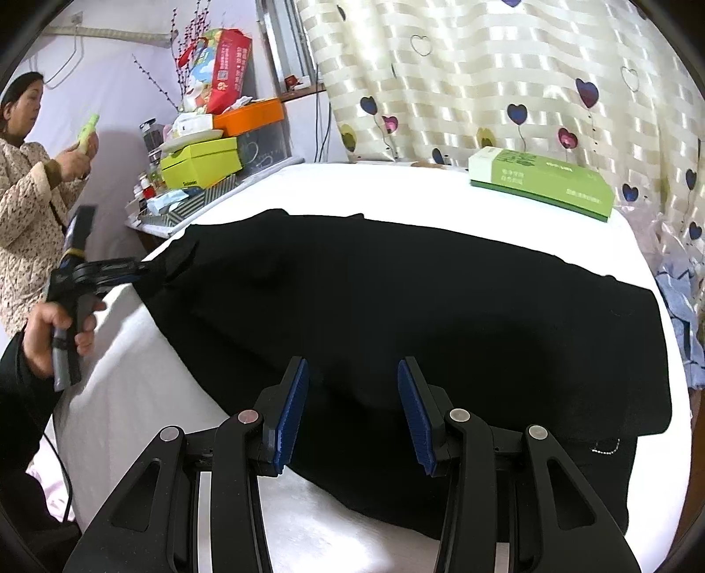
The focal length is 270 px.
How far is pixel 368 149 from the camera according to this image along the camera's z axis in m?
0.55

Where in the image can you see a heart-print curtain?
[506, 79]

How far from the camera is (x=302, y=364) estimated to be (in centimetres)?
11.0

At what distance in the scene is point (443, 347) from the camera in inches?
6.52

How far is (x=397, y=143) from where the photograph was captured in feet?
1.79

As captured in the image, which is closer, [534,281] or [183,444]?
[183,444]

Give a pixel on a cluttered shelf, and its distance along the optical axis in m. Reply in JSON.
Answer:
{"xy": [198, 194], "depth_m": 0.558}

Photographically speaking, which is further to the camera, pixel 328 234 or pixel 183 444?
pixel 328 234

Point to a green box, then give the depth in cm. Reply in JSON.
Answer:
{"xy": [542, 185], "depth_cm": 29.4}

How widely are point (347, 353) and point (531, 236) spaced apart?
0.24 meters

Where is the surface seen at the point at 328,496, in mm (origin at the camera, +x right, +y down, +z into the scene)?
(-12, 105, 114)

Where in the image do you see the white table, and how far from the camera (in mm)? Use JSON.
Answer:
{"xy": [396, 189], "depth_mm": 393}

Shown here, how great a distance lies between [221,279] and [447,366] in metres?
0.24

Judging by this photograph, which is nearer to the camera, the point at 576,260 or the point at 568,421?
the point at 568,421

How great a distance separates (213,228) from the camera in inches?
15.58

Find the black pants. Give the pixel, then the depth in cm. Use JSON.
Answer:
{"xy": [396, 300], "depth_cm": 20.2}

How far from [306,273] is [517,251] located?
0.20 m

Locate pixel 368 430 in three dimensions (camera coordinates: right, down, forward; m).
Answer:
(0.010, 0.073, 0.135)

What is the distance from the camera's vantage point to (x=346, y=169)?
51.0cm

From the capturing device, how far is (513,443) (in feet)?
0.21

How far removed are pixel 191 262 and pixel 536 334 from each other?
1.258ft

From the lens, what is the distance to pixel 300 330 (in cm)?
19.8
